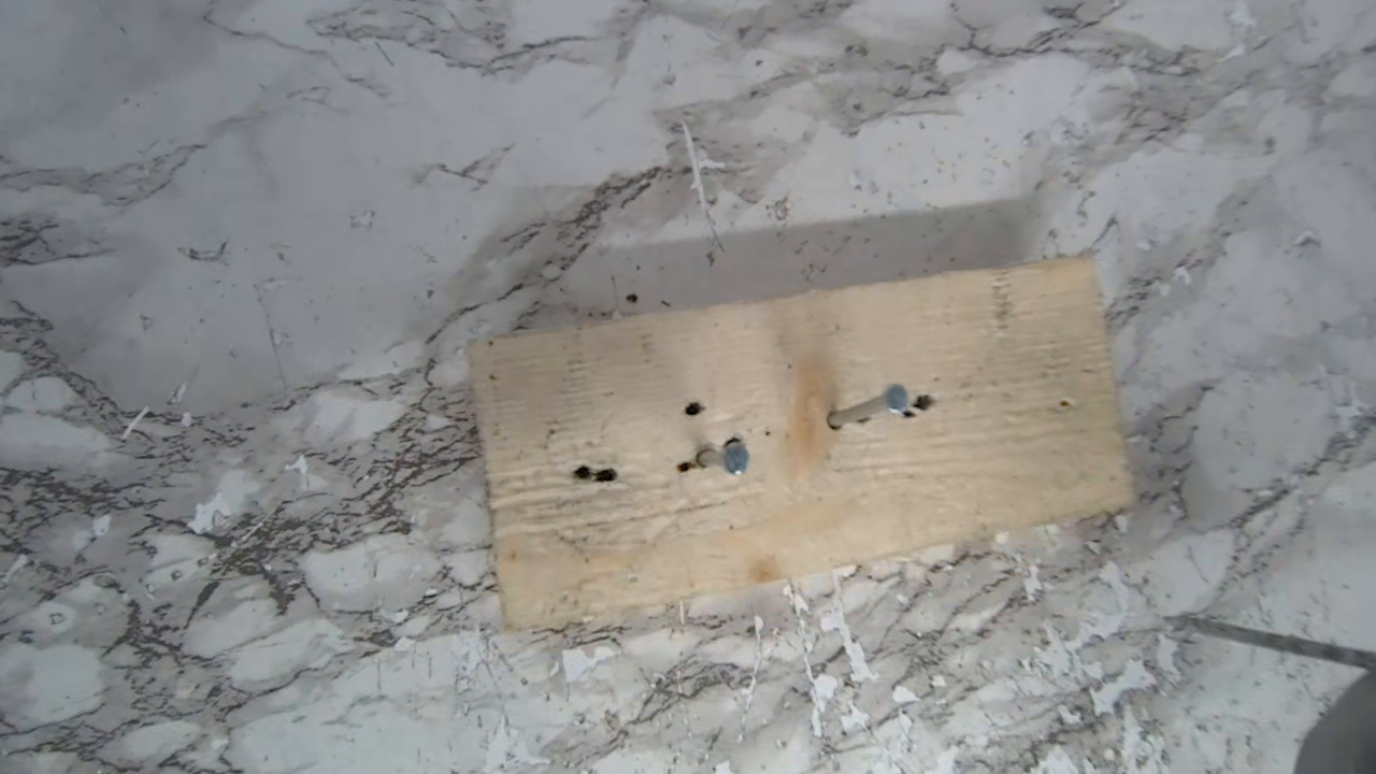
Q: How far does the wooden board at (995, 341) extend at its longest? Give it in millimeters.
A: 197
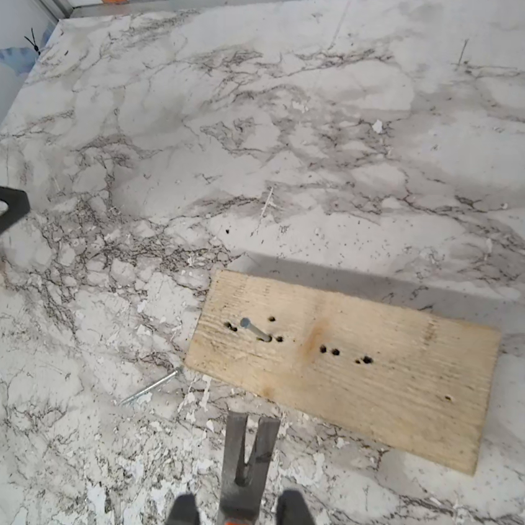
Q: How far does the wooden block at (386, 369) extend at its longest? Give it in millimeters.
A: 196
